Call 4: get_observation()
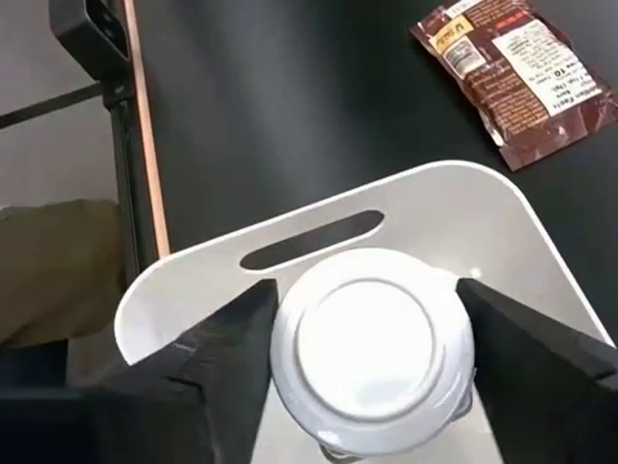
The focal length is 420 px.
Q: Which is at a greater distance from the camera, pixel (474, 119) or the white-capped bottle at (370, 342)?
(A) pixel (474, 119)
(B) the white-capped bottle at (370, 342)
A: A
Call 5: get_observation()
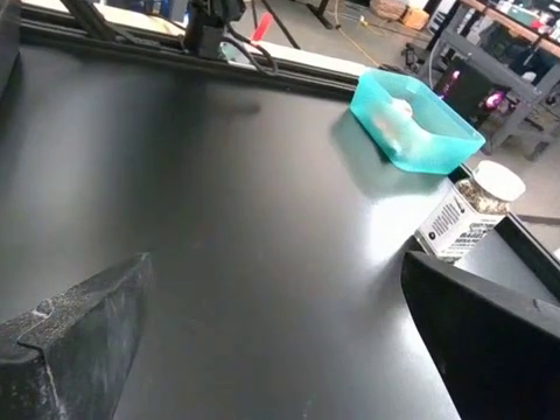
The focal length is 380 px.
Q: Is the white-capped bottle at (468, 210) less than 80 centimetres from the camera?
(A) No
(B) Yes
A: B
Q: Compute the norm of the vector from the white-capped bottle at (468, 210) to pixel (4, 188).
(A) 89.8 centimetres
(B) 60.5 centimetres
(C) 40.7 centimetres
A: C
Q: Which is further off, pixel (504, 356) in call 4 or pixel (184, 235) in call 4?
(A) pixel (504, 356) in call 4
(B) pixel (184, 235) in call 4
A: B
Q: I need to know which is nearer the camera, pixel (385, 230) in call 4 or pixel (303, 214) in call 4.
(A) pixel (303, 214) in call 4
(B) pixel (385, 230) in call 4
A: A
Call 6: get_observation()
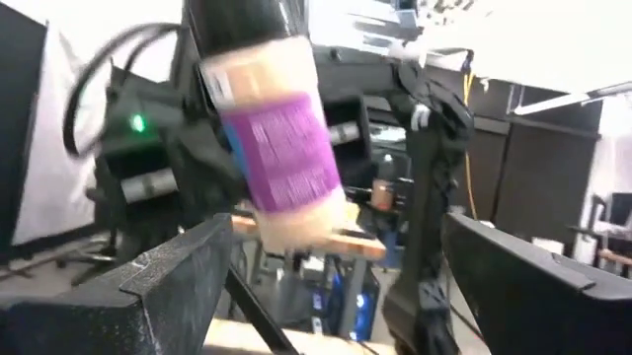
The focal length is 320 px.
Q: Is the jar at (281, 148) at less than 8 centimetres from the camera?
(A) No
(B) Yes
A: A
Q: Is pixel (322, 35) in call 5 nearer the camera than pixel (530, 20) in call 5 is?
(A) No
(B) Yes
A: A
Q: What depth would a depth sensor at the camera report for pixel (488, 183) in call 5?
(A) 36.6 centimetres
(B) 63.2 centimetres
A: A
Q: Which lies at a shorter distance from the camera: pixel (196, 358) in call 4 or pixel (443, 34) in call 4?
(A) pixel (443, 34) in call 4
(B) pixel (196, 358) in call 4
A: B
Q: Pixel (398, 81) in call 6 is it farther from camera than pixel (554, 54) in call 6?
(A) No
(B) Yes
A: A
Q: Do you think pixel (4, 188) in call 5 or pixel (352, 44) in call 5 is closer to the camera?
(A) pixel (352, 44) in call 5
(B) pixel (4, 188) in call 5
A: B
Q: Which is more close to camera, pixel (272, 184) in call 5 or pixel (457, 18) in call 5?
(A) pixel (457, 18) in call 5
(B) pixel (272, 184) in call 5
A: B
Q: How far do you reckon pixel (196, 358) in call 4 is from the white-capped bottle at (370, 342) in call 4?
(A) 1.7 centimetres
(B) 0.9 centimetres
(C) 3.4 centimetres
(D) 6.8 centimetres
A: C
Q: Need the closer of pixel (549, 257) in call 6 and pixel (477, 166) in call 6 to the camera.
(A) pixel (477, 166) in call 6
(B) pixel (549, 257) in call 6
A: B
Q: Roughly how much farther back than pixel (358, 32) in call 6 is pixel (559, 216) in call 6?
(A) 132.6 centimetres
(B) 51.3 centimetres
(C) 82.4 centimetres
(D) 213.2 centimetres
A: A
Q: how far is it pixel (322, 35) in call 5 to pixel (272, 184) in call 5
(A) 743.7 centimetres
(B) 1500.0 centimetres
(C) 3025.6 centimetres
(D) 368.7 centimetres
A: D
